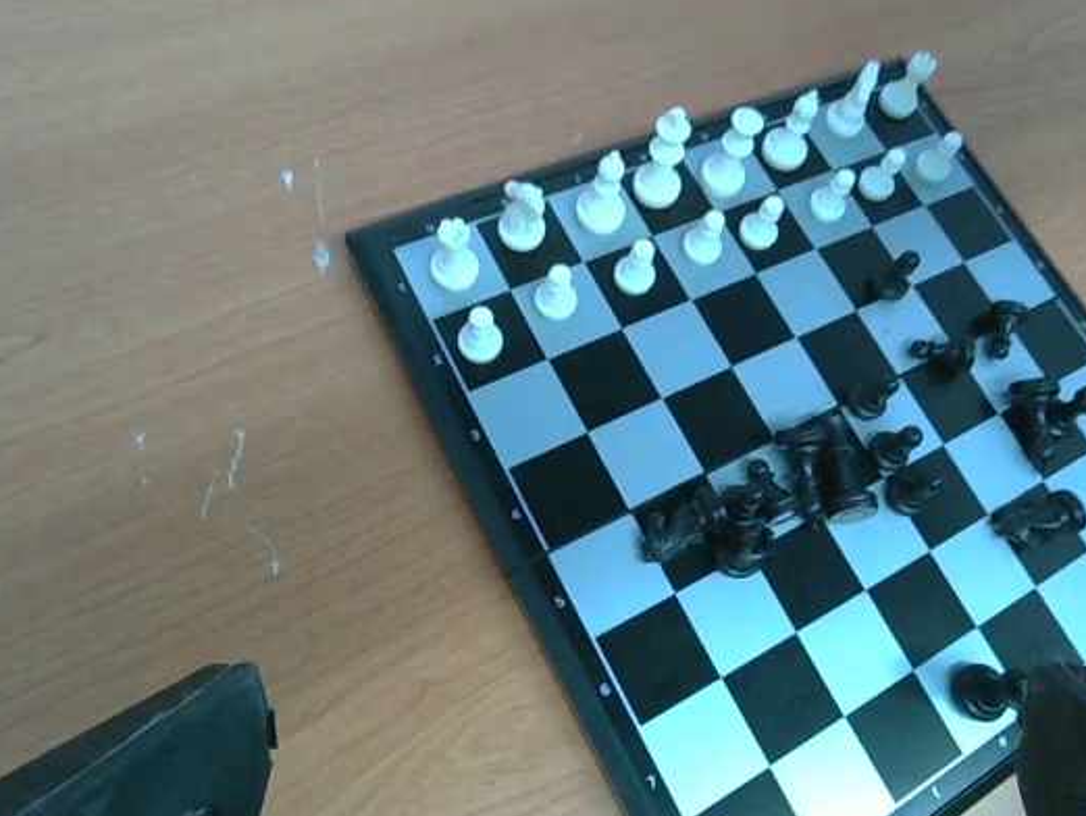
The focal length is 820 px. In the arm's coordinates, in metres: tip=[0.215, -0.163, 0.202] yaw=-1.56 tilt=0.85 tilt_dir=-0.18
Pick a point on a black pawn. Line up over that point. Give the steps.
Black pawn: pixel (985, 692)
Spot straight below the gripper: (523, 743)
Error right in the picture ≈ 0.154 m
Error up in the picture ≈ 0.017 m
Picture right, in the arm's axes = (cos(yaw), sin(yaw)) = (cos(-1.56), sin(-1.56)) = (0.011, -1.000)
Picture up, in the arm's axes = (-sin(yaw), cos(yaw)) = (1.000, 0.011)
Move = error right · picture right + error up · picture up = 0.154 · (0.011, -1.000) + 0.017 · (1.000, 0.011) = (0.019, -0.154) m
Goal = tip + move = (0.215, -0.163) + (0.019, -0.154) = (0.234, -0.317) m
Length of the move = √(0.019² + (-0.154)²) = 0.155 m
Already lined up (within 0.02 m)? 0.155 ≥ 0.02, so no
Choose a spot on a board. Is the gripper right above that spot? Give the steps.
Board: pixel (781, 737)
Spot straight below the gripper: (523, 743)
Error right in the picture ≈ 0.083 m
Error up in the picture ≈ 0.002 m
Picture right, in the arm's axes = (cos(yaw), sin(yaw)) = (cos(-1.56), sin(-1.56)) = (0.011, -1.000)
Picture up, in the arm's axes = (-sin(yaw), cos(yaw)) = (1.000, 0.011)
Move = error right · picture right + error up · picture up = 0.083 · (0.011, -1.000) + 0.002 · (1.000, 0.011) = (0.003, -0.083) m
Goal = tip + move = (0.215, -0.163) + (0.003, -0.083) = (0.218, -0.246) m
Length of the move = √(0.003² + (-0.083)²) = 0.083 m
Lined up (within 0.02 m)? 0.083 ≥ 0.02, so no
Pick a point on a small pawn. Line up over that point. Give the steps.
Small pawn: pixel (833, 196)
Spot straight below the gripper: (523, 743)
Error right in the picture ≈ 0.115 m
Error up in the picture ≈ 0.215 m
Picture right, in the arm's axes = (cos(yaw), sin(yaw)) = (cos(-1.56), sin(-1.56)) = (0.011, -1.000)
Picture up, in the arm's axes = (-sin(yaw), cos(yaw)) = (1.000, 0.011)
Move = error right · picture right + error up · picture up = 0.115 · (0.011, -1.000) + 0.215 · (1.000, 0.011) = (0.216, -0.113) m
Goal = tip + move = (0.215, -0.163) + (0.216, -0.113) = (0.431, -0.276) m
Length of the move = √(0.216² + (-0.113)²) = 0.244 m
Already lined up (within 0.02 m)? 0.244 ≥ 0.02, so no
